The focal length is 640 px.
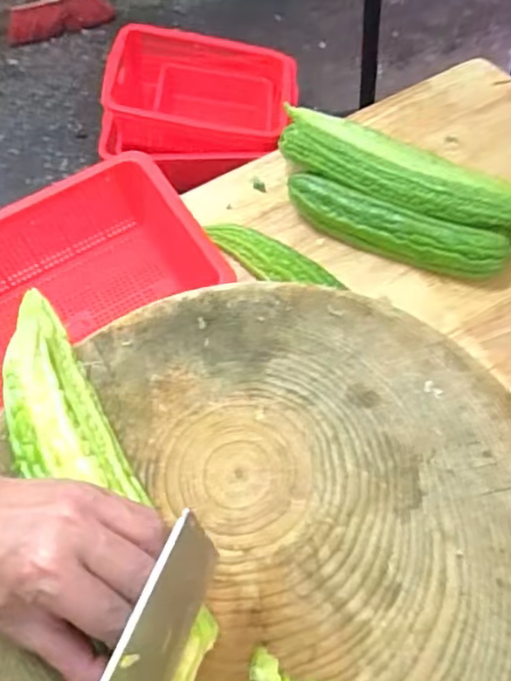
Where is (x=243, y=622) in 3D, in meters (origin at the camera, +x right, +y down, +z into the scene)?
(-0.007, 0.169, 0.379)

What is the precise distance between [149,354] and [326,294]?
138mm

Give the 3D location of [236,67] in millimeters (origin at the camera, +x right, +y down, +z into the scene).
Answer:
(-52, -751, 1784)

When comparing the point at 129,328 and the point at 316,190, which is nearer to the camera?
the point at 129,328

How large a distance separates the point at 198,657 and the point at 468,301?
1.405 ft

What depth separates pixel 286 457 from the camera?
16.74 inches

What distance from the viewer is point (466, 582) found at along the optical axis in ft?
1.208

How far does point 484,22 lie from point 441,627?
6.599 ft

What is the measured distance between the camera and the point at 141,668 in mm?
287

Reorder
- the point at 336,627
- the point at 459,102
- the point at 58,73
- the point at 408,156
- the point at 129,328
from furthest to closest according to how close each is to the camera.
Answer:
the point at 58,73, the point at 459,102, the point at 408,156, the point at 129,328, the point at 336,627

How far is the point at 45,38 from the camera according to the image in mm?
2262

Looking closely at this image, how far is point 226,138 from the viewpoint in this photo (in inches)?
63.74

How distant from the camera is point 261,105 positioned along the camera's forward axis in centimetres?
181.9

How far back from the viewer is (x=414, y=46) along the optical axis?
1982mm

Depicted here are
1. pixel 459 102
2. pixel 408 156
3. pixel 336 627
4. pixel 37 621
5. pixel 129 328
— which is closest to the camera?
pixel 37 621

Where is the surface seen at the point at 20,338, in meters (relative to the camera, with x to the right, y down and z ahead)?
(-0.160, -0.001, 0.444)

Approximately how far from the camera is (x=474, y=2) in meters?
1.958

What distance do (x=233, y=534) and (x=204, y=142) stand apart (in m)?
1.393

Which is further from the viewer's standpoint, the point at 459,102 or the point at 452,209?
the point at 459,102

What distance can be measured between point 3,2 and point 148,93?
93.6cm

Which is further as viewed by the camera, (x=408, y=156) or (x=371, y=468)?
(x=408, y=156)

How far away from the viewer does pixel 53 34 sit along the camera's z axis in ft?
7.455

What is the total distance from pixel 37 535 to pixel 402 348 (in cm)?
26.3
